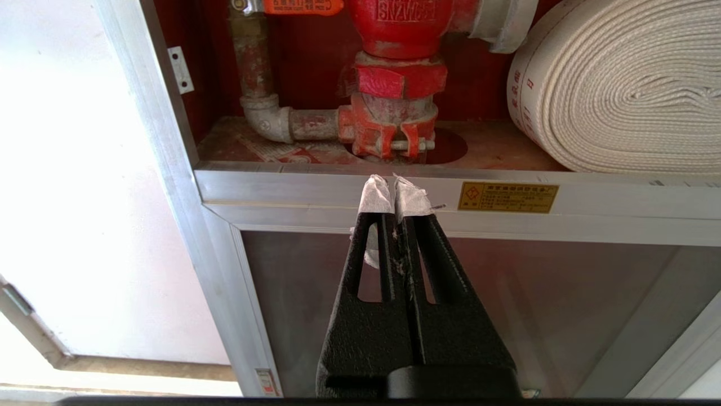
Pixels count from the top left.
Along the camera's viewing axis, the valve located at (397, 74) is 344 millimetres out.
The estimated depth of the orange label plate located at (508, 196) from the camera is 367 millimetres.
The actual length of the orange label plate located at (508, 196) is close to 94 millimetres.
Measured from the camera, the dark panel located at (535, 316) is 481 millimetres away.
